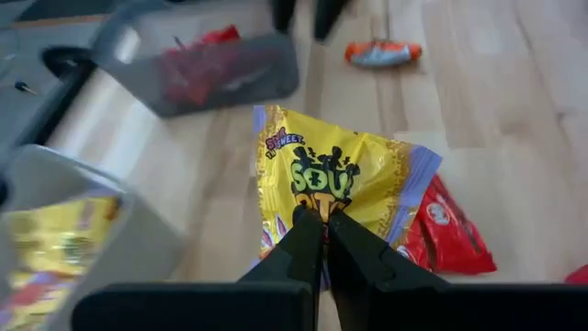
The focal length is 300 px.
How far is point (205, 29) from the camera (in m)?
0.393
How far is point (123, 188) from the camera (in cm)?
19.8
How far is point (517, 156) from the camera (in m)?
0.235
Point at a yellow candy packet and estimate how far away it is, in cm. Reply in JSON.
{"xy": [329, 166], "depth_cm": 11.3}
